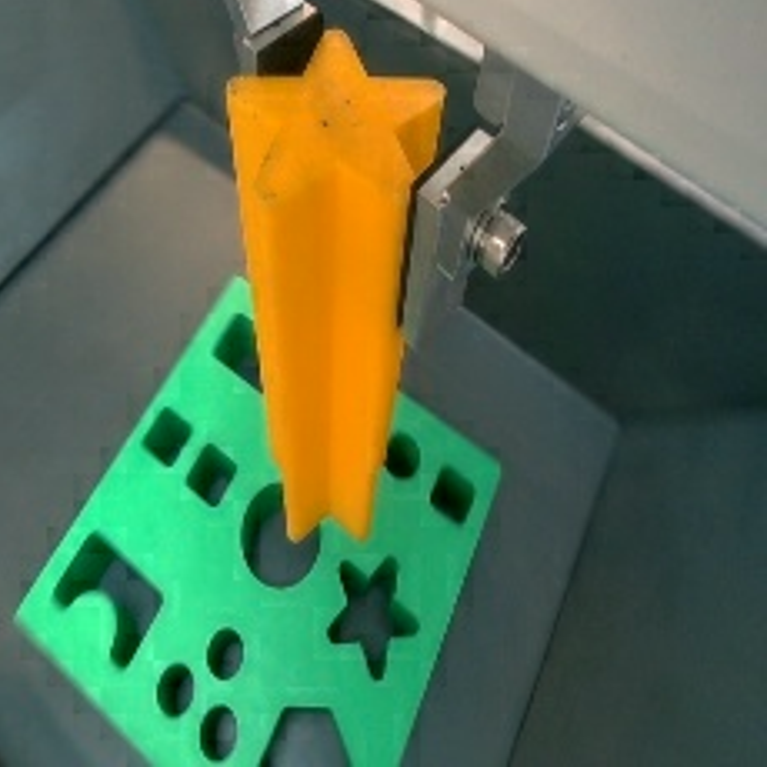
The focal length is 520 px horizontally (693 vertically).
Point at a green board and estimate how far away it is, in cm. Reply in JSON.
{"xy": [175, 601], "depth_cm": 32.3}
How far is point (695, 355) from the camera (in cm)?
36.0
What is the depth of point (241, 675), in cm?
30.8
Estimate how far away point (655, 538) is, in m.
0.354
